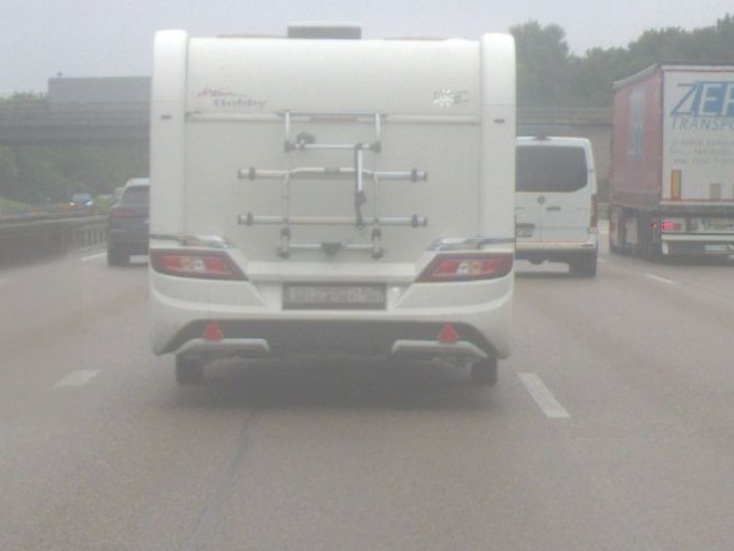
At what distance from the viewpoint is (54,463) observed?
786 inches

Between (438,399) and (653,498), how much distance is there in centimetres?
802

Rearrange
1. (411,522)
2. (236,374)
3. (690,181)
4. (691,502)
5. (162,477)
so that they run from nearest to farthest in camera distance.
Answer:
1. (411,522)
2. (691,502)
3. (162,477)
4. (236,374)
5. (690,181)

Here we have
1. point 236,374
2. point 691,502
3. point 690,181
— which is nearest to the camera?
point 691,502

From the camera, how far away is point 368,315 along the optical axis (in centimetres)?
2399

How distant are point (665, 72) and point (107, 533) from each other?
59160mm

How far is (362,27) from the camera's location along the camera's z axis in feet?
79.8

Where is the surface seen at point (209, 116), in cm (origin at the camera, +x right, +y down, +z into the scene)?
(-99, -99, 2399)

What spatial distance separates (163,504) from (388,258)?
259 inches

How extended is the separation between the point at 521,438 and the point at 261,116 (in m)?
2.97

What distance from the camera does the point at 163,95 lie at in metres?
23.8

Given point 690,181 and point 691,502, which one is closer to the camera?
point 691,502

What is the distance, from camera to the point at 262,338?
24.0 metres

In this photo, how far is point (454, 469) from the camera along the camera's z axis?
19.9 meters

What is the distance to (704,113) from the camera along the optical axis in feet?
243

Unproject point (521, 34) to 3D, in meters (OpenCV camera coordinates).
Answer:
(0.99, -1.53, 24.18)

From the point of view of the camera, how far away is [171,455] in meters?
20.9

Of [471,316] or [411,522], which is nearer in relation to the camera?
[411,522]

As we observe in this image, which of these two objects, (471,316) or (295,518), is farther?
(471,316)

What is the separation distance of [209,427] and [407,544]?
754cm

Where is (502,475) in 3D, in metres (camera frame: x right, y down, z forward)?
(0.69, 1.02, 19.51)

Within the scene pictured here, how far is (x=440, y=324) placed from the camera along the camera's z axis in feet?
78.6

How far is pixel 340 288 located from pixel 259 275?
539 mm
